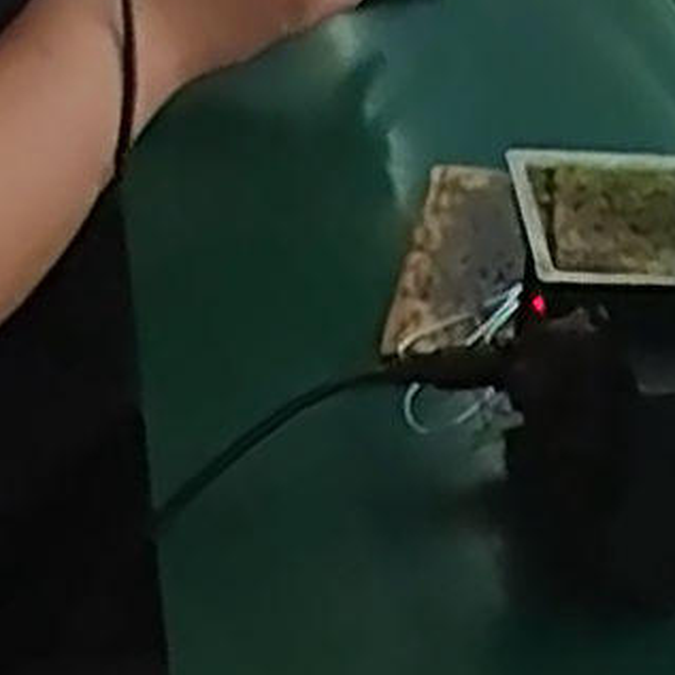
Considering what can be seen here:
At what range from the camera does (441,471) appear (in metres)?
0.515

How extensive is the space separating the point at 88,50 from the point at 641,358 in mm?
299

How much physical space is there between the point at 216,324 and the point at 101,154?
0.134 m

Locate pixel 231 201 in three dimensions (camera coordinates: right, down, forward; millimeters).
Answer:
(-49, -64, 717)

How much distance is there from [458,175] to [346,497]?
0.664ft

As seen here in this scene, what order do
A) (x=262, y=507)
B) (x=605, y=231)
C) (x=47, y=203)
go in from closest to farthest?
(x=605, y=231)
(x=262, y=507)
(x=47, y=203)

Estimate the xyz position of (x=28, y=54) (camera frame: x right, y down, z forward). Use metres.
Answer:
(-0.122, -0.112, 0.618)

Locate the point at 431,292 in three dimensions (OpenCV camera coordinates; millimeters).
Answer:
(37, -17, 581)

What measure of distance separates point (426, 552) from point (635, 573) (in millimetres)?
79

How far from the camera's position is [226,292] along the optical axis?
72.9cm

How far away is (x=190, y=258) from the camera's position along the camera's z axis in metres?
0.719

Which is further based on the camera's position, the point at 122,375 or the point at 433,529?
the point at 122,375

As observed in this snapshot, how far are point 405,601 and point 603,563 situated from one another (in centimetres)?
7.4

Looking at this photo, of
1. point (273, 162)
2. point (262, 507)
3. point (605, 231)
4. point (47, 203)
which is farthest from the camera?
point (273, 162)

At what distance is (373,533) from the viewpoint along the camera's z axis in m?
0.495

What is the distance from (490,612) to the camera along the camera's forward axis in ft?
1.571

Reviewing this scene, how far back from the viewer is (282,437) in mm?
491

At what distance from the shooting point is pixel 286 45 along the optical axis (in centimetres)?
77.8

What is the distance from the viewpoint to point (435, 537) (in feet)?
1.631

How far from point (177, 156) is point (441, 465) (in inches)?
10.01

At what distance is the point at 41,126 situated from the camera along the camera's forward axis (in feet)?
1.967

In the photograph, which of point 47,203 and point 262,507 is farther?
point 47,203

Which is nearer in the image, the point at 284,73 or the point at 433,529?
the point at 433,529
